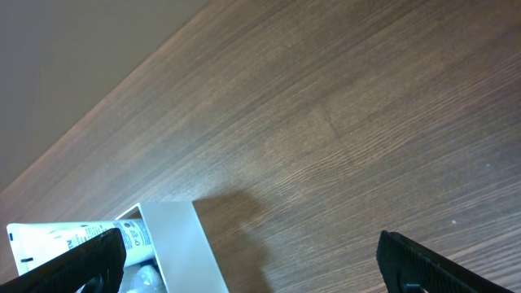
Question: How far off are the gripper fingertips from the tube located at (41, 241) (cm)? Answer in a sentence.
Answer: The tube located at (41, 241) is 24.6 cm away.

